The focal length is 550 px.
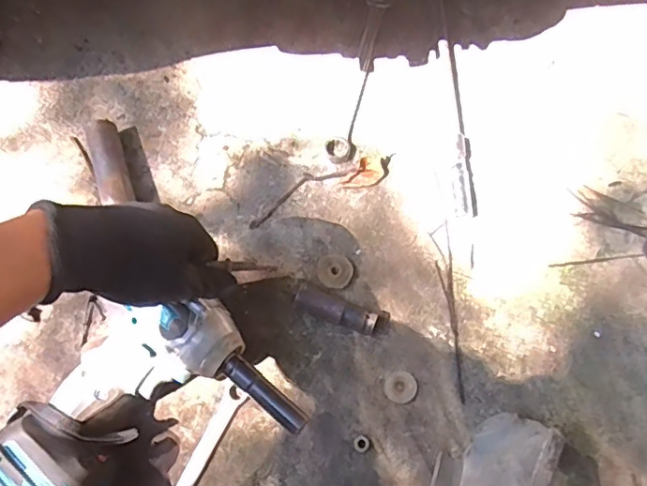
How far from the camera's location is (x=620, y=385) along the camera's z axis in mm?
511

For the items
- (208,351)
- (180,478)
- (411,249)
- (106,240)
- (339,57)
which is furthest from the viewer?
(339,57)

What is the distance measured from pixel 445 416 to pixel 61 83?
539 millimetres

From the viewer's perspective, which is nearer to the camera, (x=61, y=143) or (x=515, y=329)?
(x=515, y=329)

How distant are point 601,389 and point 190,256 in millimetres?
390

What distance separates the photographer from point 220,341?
1.429ft

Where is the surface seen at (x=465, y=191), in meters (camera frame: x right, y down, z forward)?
(0.143, -0.051, 0.557)

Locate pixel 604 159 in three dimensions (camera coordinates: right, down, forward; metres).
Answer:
(0.294, -0.088, 0.580)

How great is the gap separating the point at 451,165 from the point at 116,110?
14.43 inches

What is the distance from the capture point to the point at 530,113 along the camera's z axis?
0.60m

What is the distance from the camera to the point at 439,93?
23.55 inches

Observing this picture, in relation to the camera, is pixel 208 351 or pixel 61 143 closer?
pixel 208 351

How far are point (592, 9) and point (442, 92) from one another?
0.21 meters

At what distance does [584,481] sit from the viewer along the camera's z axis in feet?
1.59

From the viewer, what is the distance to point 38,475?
424mm

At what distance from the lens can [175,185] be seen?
0.58 metres

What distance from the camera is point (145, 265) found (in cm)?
34.3

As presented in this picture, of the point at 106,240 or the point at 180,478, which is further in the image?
the point at 180,478

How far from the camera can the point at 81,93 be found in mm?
613

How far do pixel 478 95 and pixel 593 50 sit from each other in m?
0.14

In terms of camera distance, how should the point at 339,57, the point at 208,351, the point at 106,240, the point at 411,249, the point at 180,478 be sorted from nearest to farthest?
the point at 106,240 → the point at 208,351 → the point at 180,478 → the point at 411,249 → the point at 339,57

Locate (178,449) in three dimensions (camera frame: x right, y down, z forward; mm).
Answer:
(-131, 187, 501)

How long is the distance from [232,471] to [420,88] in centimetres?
43.1
